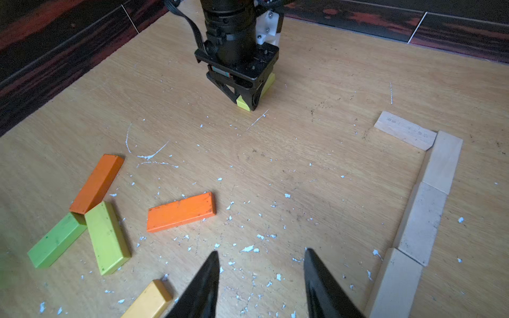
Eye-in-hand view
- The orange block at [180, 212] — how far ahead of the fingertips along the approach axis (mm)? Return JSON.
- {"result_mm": 120}
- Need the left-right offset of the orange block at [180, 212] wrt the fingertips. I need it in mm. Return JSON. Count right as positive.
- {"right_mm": -104}
